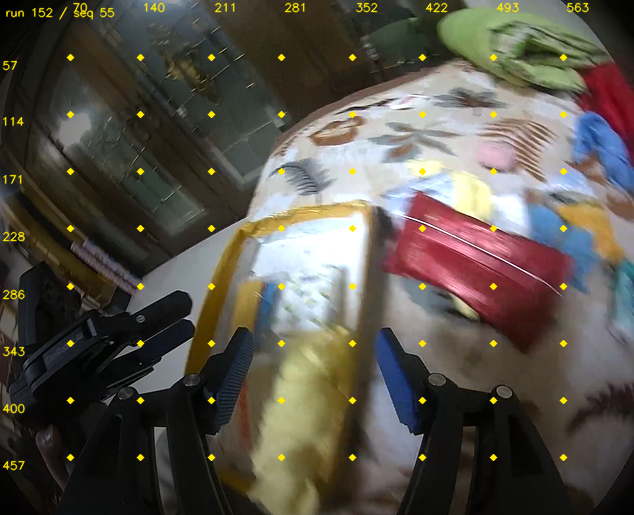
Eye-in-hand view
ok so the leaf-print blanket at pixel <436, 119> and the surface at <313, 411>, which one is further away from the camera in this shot the leaf-print blanket at pixel <436, 119>
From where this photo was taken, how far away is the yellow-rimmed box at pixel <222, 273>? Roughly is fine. approximately 297 millimeters
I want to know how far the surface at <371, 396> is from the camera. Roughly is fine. approximately 172 millimeters
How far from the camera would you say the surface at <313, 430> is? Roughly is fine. approximately 136 millimeters
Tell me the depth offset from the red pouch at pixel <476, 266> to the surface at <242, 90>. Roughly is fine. approximately 696 millimeters
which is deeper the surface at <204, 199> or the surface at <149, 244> the surface at <149, 244>
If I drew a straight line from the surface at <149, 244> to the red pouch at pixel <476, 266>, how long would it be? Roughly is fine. approximately 2195 millimeters
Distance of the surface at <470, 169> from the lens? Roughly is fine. approximately 241 millimeters
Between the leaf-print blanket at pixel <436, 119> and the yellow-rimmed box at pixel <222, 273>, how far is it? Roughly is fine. approximately 426 millimeters
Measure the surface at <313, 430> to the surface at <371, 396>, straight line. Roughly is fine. approximately 59 millimeters
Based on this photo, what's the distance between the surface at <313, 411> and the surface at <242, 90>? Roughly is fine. approximately 1189 millimeters
